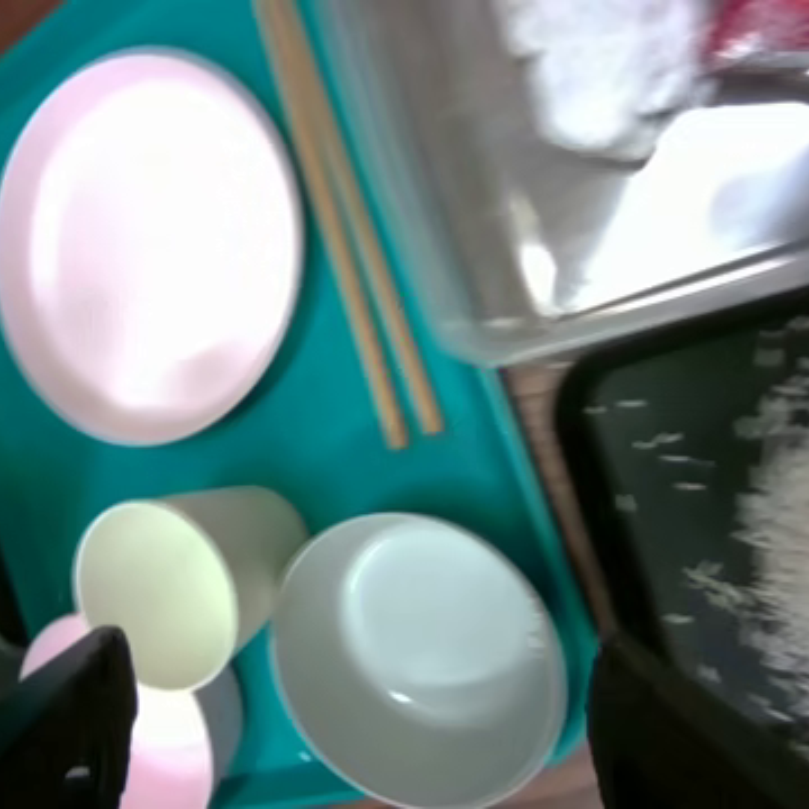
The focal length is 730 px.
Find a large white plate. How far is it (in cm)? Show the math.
Pixel: (147, 239)
Opposite edges: (147, 50), (147, 443)
Apparent size = 443 - 50 = 393 px
True size ≈ 18.8 cm
Distance from the camera = focal length · true size / apparent size = 730 · 18.8 / 393 = 34.9 cm
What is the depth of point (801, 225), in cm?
25.3
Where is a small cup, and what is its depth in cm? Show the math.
Pixel: (180, 558)
Opposite edges: (124, 503), (253, 632)
Apparent size = √((253 - 124)² + (632 - 503)²) = 182 px
True size ≈ 7.0 cm
Distance from the camera = focal length · true size / apparent size = 730 · 7.0 / 182 = 28.1 cm
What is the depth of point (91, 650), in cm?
8.4
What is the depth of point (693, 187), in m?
0.267
